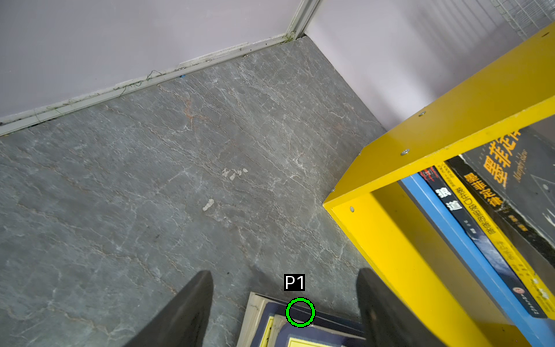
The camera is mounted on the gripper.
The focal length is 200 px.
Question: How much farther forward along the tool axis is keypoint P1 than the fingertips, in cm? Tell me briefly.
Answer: Something like 6.8 centimeters.

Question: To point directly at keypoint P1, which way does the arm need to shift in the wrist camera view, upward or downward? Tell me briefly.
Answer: In the picture, down.

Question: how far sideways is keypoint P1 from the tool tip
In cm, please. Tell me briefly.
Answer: Close to 2.4 centimeters right.

